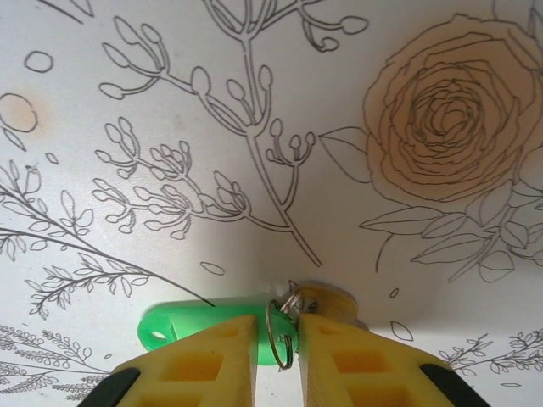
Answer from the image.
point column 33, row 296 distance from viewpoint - 99 mm
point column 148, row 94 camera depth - 72 mm
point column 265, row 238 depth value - 86 mm
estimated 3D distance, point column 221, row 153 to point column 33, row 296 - 76 mm
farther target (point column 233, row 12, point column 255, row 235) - Point column 255, row 235
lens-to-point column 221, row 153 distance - 76 mm
